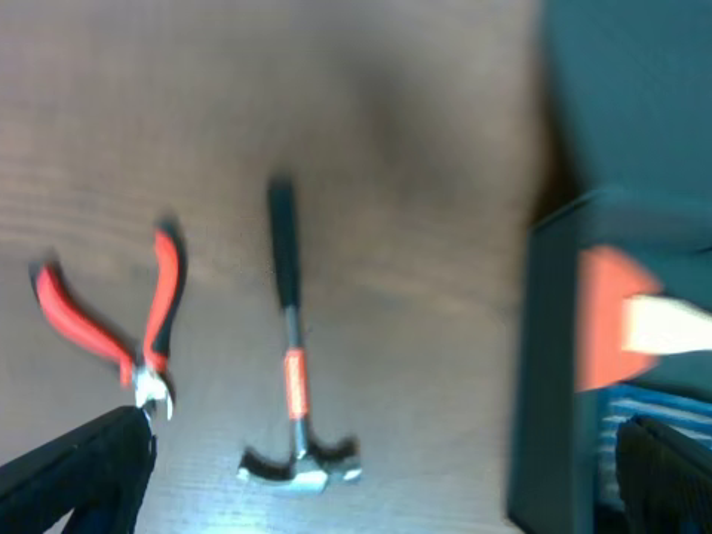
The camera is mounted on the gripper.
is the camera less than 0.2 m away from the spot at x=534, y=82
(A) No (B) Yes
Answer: A
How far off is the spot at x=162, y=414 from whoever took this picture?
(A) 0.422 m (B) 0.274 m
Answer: B
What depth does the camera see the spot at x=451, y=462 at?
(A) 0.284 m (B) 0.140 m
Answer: A
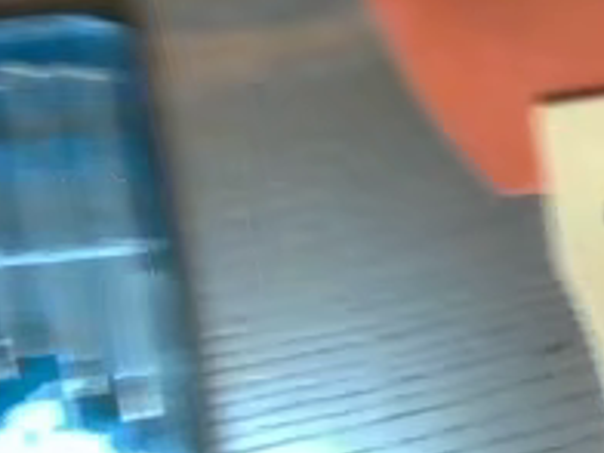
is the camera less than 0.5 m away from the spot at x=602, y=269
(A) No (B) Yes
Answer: B
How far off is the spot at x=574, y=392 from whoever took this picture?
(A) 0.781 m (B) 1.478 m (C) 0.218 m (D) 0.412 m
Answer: C
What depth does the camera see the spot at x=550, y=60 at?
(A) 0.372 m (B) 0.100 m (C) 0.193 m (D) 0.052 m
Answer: C
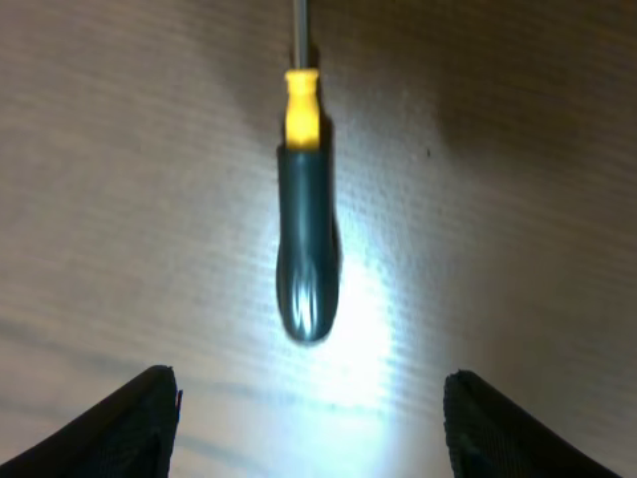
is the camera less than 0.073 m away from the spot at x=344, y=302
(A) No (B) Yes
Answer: A
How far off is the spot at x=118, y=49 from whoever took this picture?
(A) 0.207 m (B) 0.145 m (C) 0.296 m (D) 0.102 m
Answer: B
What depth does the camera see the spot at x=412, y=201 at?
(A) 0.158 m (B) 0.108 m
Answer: A
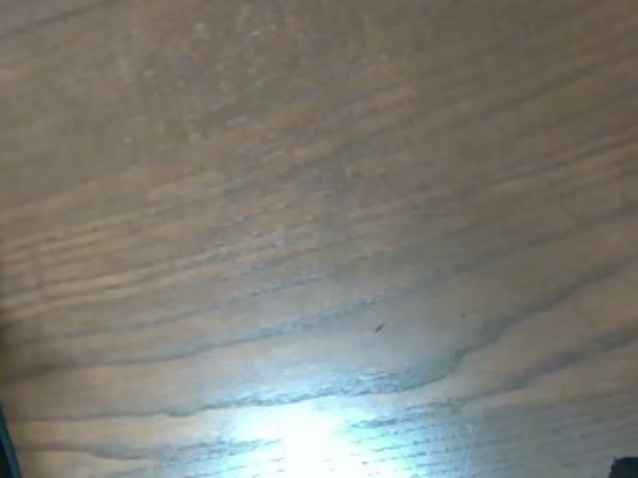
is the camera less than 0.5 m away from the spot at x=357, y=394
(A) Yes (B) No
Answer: A
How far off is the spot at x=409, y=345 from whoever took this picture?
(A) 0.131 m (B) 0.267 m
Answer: B
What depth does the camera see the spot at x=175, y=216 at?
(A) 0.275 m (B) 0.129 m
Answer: A
